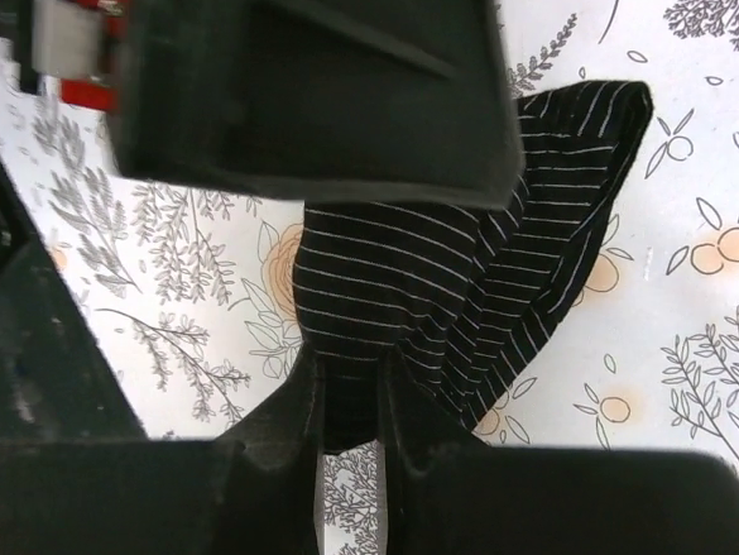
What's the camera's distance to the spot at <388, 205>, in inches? 4.7 in
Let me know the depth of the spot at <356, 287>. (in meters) 0.123 m
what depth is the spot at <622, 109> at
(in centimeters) 13.1 cm
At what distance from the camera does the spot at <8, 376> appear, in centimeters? 25.7 cm
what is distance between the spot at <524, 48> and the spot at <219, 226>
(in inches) 5.1 in
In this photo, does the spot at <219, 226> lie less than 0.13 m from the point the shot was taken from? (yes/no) no
